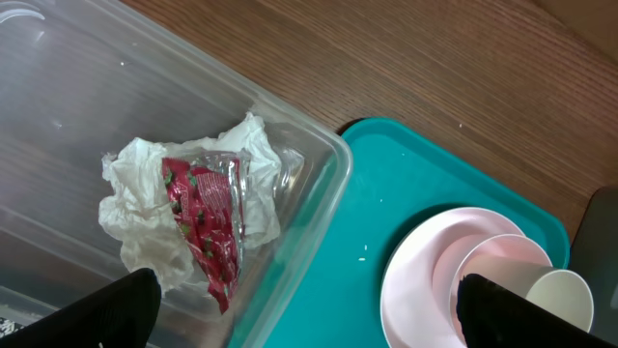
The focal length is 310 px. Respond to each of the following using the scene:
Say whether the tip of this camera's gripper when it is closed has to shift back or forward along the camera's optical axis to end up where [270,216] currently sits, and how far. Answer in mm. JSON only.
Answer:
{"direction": "forward", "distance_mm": 177}

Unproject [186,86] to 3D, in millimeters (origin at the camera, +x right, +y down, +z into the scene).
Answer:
(-111, -80, 283)

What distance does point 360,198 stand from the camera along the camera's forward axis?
31.8 centimetres

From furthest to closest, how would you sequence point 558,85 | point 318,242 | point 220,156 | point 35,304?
point 558,85 → point 35,304 → point 220,156 → point 318,242

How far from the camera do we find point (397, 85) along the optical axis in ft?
1.062

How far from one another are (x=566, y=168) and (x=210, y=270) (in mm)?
408

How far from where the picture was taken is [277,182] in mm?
297

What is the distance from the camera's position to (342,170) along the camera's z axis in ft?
0.684

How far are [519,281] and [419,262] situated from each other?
89 mm

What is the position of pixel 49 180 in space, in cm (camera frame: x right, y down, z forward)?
(-22.4, 0.5, 26.7)

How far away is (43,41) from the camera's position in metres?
0.261

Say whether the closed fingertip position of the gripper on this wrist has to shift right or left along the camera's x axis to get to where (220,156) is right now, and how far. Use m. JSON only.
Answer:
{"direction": "left", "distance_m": 0.069}

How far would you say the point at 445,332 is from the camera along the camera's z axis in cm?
33.4

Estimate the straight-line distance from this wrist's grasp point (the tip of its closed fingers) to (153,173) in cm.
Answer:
19.8

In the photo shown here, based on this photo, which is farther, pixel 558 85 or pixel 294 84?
pixel 558 85

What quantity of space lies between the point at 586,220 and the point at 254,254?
38.9 cm

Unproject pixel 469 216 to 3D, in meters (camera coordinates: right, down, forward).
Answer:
(0.165, 0.043, 0.323)

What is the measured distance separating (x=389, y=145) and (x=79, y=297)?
12.62 inches

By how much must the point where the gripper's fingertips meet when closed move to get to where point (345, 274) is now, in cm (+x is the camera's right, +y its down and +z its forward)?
(3.7, 6.7, 22.2)

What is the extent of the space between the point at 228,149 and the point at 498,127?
0.294 m

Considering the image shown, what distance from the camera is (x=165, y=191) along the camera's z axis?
25.0cm

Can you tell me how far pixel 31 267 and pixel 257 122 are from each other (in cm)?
23.3

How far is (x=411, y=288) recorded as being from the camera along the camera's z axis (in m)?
0.325

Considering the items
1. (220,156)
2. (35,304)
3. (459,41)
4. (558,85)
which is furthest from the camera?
(558,85)

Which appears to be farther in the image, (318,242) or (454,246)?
(454,246)

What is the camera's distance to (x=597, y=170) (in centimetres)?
37.4
